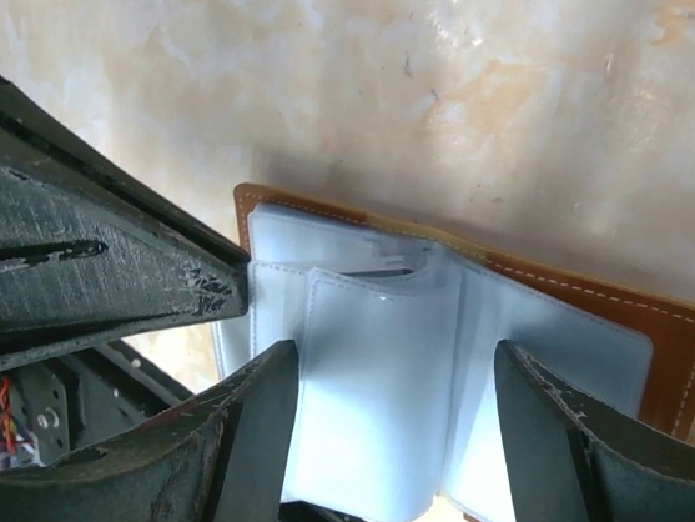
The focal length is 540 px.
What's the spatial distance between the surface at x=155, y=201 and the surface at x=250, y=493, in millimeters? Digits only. 75
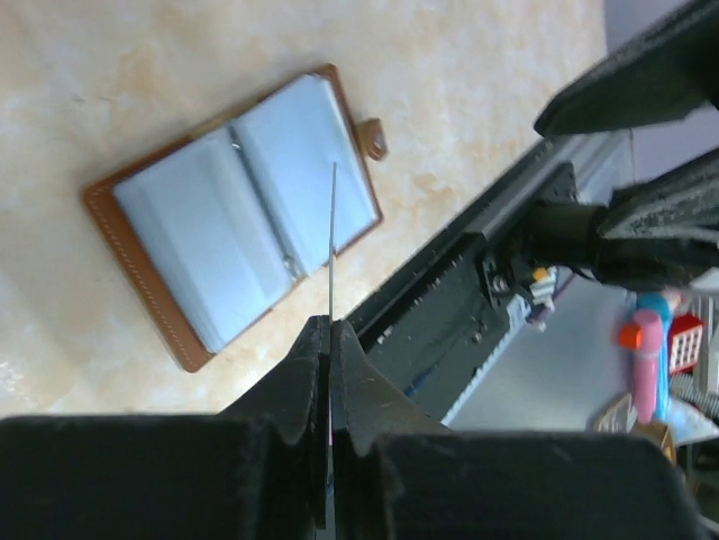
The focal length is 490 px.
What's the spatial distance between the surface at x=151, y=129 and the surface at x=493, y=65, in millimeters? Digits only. 309
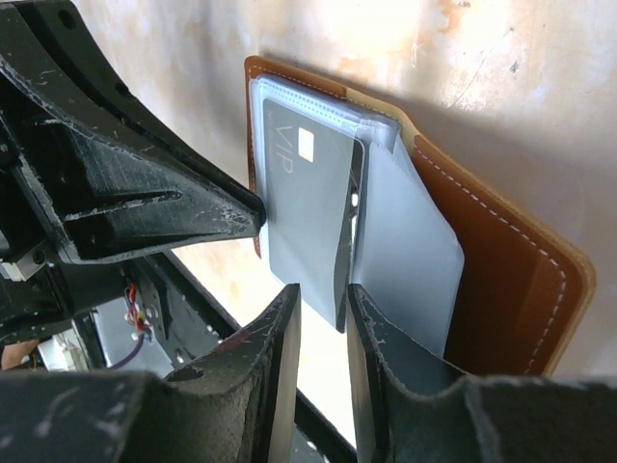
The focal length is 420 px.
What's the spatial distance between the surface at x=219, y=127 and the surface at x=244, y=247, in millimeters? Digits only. 69
